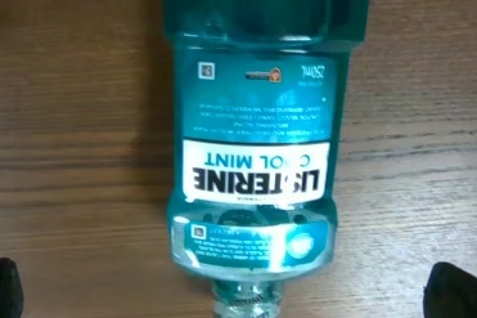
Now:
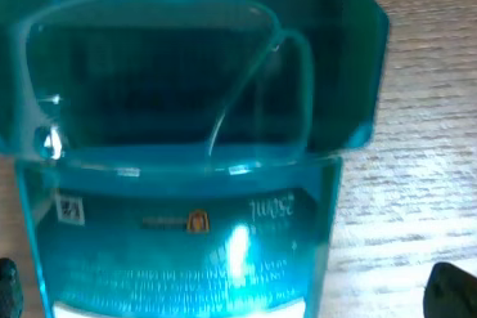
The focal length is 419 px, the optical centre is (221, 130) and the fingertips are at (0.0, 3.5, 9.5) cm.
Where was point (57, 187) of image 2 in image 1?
[202, 57]
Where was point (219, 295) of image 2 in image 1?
[283, 125]
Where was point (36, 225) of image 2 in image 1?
[183, 85]
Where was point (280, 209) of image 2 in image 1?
[317, 73]
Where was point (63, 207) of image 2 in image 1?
[203, 69]
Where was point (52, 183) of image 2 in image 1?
[199, 55]
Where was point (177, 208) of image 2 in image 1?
[265, 66]
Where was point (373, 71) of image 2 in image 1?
[364, 1]
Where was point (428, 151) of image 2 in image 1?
[400, 74]
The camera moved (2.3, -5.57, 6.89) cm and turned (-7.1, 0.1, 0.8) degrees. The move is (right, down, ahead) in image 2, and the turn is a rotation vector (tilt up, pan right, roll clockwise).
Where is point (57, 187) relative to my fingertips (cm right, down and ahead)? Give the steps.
In image 1: (202, 57)
Lens distortion: small
Corrected for the turn = (202, 57) rotated by (7.1, -0.1, -0.8) degrees = (199, 2)
Disparity in y = 2 - 187 = -185 px
Pixels from centre = 2 - 130 = -128 px
Depth = (focal length * move down - pixels from centre * move ahead) / disparity = (419 * (-5.57) - (-128) * 6.89) / (-185) = (-2333.83 - (-881.92)) / (-185) = -1451.91 / (-185) = 7.8 cm
Right of the camera = (x - centre x) * depth / focal length = (57 - 221) * 7.8 / 419 = -3.1 cm
Down from the camera = (y - centre y) * depth / focal length = (187 - 130) * 7.8 / 419 = 1.1 cm
From the fingertips = (right, down, depth) - fingertips = (-3.1, 1.1, 7.8) - (0.0, 3.5, 9.5) = (-3.1, -2.4, -1.7) cm
Between the fingers? no
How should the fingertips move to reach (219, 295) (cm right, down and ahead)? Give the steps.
In image 1: (283, 125)
Lens distortion: small
Corrected for the turn = (283, 125) rotated by (7.1, -0.1, -0.8) degrees = (282, 72)
Disparity in y = 72 - 295 = -223 px
Pixels from centre = 72 - 130 = -58 px
Depth = (focal length * move down - pixels from centre * move ahead) / disparity = (419 * (-5.57) - (-58) * 6.89) / (-223) = (-2333.83 - (-399.62)) / (-223) = -1934.21 / (-223) = 8.7 cm
Right of the camera = (x - centre x) * depth / focal length = (219 - 221) * 8.7 / 419 = 0.0 cm
Down from the camera = (y - centre y) * depth / focal length = (295 - 130) * 8.7 / 419 = 3.4 cm
From the fingertips = (right, down, depth) - fingertips = (0.0, 3.4, 8.7) - (0.0, 3.5, 9.5) = (0.0, -0.1, -0.8) cm
Between the fingers? yes
